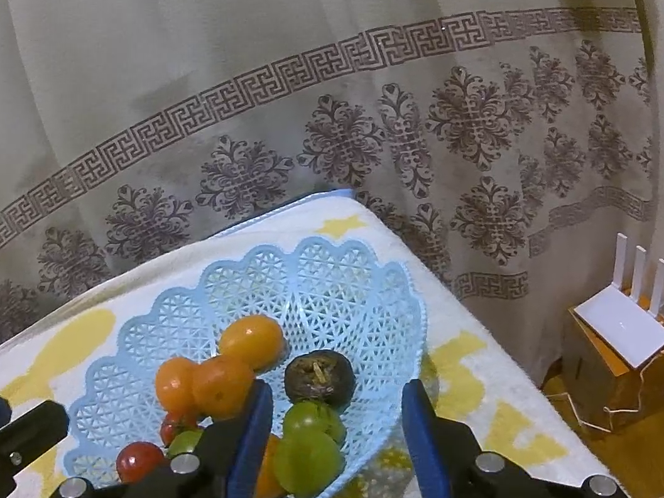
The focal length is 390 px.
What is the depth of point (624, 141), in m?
0.578
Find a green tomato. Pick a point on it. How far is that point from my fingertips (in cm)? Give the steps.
Where the fingertips would meet: at (337, 400), depth ~ 12.9 cm
Green tomato: at (318, 416), depth ~ 17.4 cm
Ahead = object depth - fingertip depth = 17.4 - 12.9 = 4.5 cm
Right of the fingertips ~ -0.8 cm
Down from the fingertips ~ 2.1 cm
Total distance = sqrt(ahead**2 + right**2 + down**2) = sqrt(4.5**2 + (-0.8)**2 + 2.1**2) = 5.0 cm
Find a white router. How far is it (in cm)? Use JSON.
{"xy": [632, 328], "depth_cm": 65.4}
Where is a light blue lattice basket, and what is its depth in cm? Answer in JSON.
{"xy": [329, 294], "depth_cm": 25.7}
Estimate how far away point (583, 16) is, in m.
0.468
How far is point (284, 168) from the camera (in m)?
0.527
